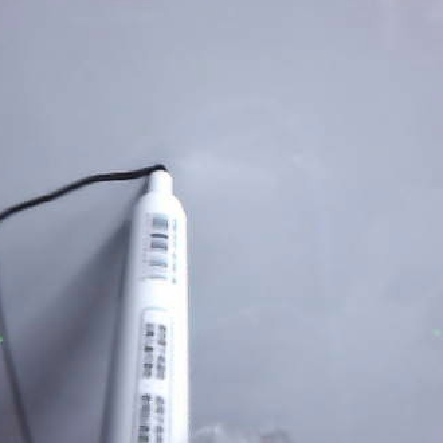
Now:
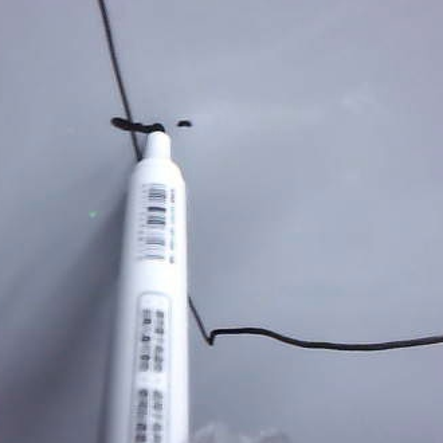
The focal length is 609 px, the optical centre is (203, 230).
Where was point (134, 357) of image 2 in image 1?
moved
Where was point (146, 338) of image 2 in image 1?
moved
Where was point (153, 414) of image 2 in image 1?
moved
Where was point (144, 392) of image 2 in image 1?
moved
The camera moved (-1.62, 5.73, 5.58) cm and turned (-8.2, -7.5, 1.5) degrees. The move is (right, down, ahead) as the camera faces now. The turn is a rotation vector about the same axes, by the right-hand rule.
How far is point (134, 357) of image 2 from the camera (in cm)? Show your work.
Match in image 1: it moved, so can't triangulate
Depth ≈ 10.9 cm
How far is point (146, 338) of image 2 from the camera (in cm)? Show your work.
Match in image 1: it moved, so can't triangulate
Depth ≈ 11.3 cm
